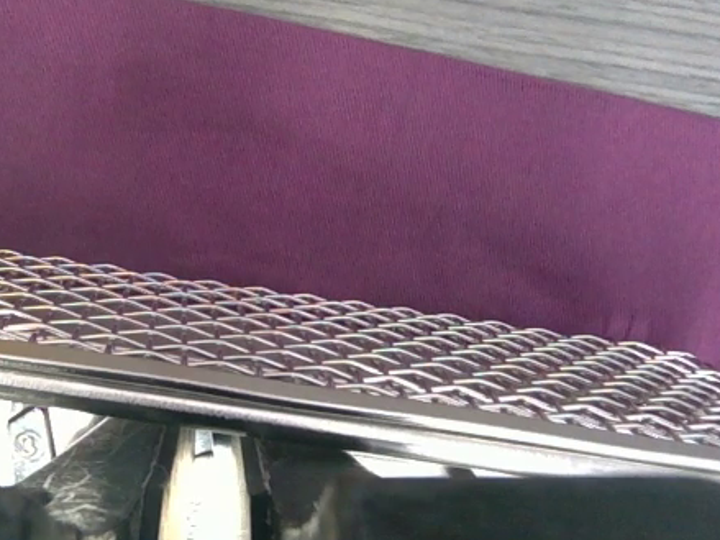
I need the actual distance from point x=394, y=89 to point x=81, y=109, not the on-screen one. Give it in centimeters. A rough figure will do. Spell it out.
six centimetres
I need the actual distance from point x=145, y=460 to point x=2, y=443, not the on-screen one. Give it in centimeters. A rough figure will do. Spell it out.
eight centimetres
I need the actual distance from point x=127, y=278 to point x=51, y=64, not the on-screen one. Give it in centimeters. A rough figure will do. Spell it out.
four centimetres
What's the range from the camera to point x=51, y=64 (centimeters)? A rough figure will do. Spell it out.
thirteen centimetres
